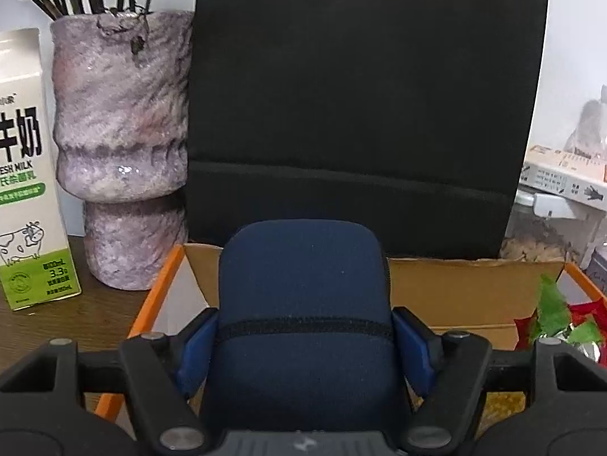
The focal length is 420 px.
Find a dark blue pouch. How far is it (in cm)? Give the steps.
Pixel: (304, 288)
Endpoints: (218, 325), (393, 328)
Apparent span = √((393 - 218)² + (328 - 325)²) = 175 px
True span ≈ 5.9 cm
Distance = focal length × true span / apparent span = 420 × 5.9 / 175 = 14.2 cm
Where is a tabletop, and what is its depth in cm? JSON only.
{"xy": [27, 333], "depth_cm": 28.4}
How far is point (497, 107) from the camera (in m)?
0.27
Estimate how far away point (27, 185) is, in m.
0.28
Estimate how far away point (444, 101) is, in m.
0.28
